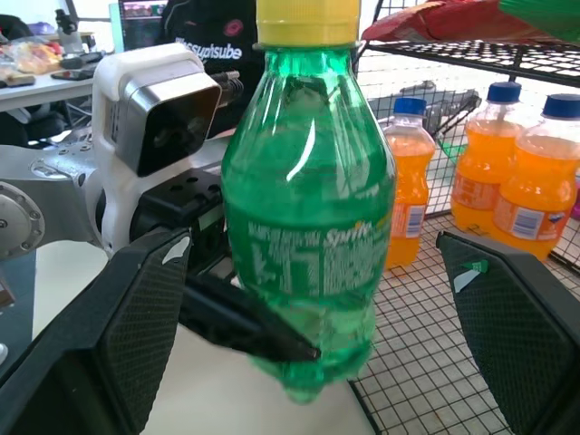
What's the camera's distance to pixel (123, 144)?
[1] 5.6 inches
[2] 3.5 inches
[1]
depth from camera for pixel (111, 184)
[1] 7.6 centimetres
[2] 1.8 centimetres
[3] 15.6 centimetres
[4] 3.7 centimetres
[3]
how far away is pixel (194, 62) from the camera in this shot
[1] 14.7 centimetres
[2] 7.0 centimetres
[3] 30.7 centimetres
[1]
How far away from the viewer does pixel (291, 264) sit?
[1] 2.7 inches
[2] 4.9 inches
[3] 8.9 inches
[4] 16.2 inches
[2]
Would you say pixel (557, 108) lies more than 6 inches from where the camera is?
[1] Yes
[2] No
[1]
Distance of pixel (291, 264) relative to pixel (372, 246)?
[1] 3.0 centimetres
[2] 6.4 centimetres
[1]
